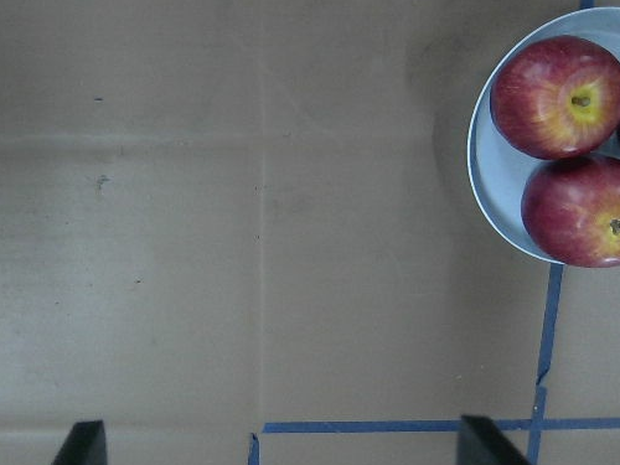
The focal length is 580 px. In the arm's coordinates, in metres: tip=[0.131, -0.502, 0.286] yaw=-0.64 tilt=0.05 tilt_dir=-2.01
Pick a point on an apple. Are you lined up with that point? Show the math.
Apple: at (559, 97)
Where the gripper would land: (250, 243)
Error right in the picture ≈ 0.191 m
Error up in the picture ≈ 0.101 m
Picture right, in the arm's axes = (cos(yaw), sin(yaw)) = (cos(-0.64), sin(-0.64)) = (0.802, -0.597)
Picture up, in the arm's axes = (-sin(yaw), cos(yaw)) = (0.597, 0.802)
Move = error right × picture right + error up × picture up = 0.191 × (0.802, -0.597) + 0.101 × (0.597, 0.802) = (0.213, -0.033) m
Goal = tip + move = (0.131, -0.502) + (0.213, -0.033) = (0.344, -0.535) m
Distance to move = √(0.213² + (-0.033)²) = 0.216 m
Lined up (within 0.02 m)? 0.216 ≥ 0.02, so no
